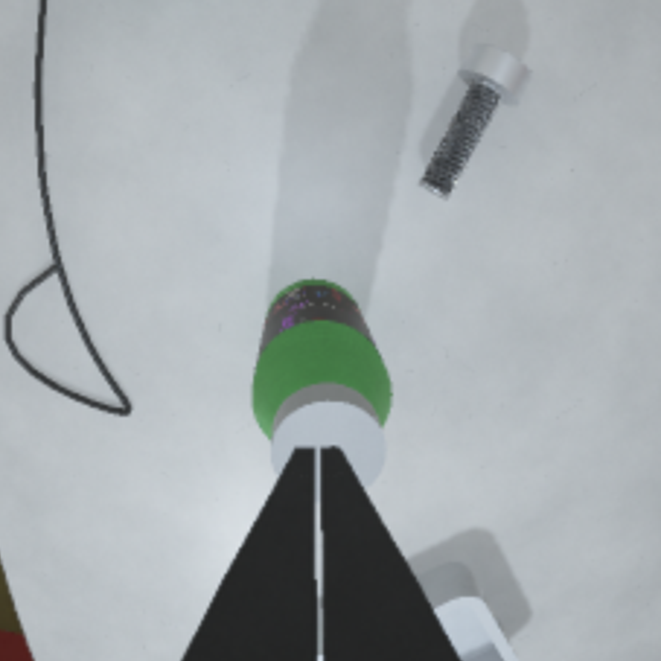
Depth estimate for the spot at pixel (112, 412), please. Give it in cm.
27.7 centimeters
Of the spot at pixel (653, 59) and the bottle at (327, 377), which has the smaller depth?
the bottle at (327, 377)
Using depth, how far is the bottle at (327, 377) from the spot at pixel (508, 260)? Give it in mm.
143 millimeters
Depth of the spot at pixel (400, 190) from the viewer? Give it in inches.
10.3 inches
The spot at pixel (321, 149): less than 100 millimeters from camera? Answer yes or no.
no
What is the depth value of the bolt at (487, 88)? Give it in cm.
23.1 centimeters
